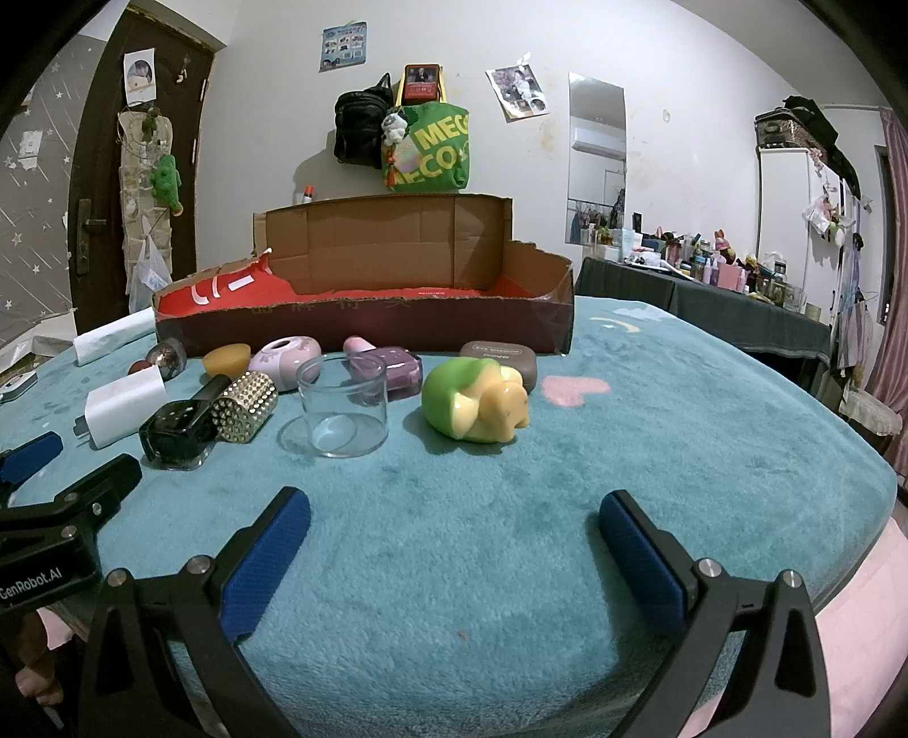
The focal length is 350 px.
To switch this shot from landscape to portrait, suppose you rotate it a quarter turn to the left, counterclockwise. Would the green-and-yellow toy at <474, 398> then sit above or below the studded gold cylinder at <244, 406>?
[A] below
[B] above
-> B
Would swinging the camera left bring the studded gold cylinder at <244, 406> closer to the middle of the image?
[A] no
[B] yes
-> B
